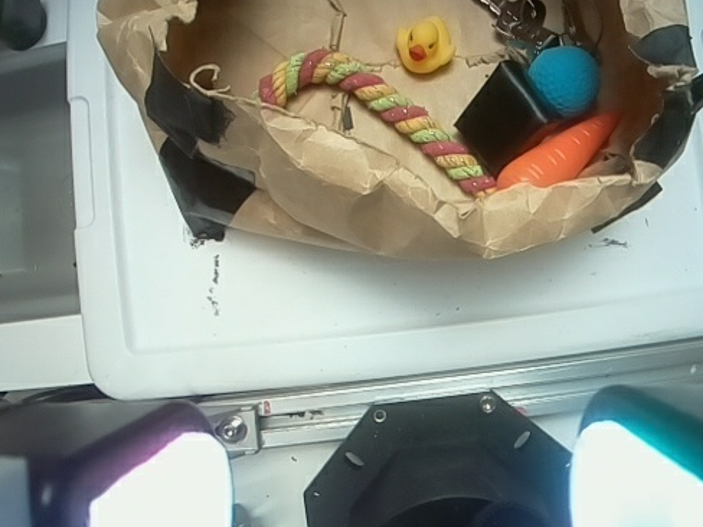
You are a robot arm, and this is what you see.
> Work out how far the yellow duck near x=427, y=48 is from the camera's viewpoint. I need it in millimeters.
Roughly 264 millimeters from the viewpoint.
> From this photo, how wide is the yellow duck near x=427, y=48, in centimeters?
About 3.2 centimeters.
